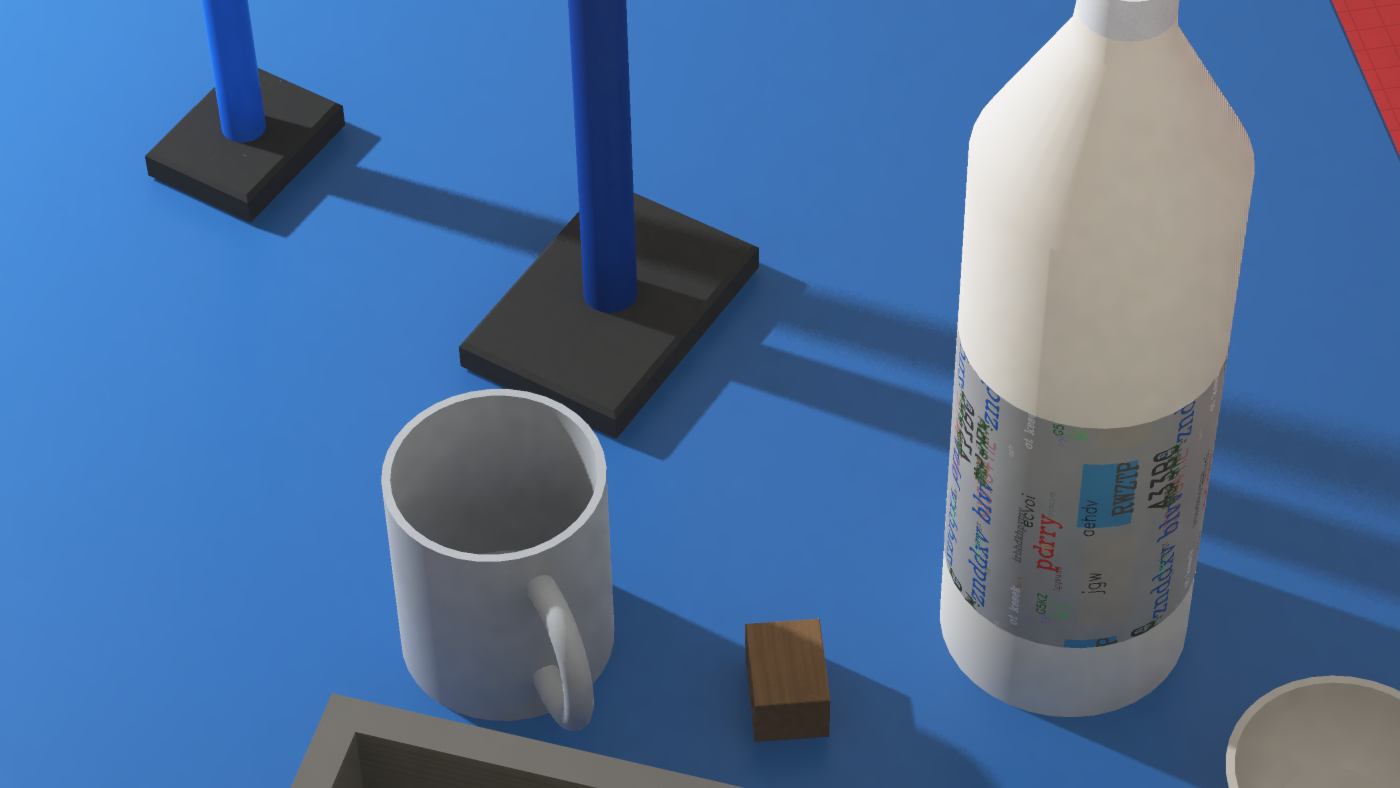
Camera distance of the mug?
1.20 metres
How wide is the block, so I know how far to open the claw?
0.03 metres
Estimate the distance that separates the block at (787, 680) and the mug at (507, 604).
0.10 metres
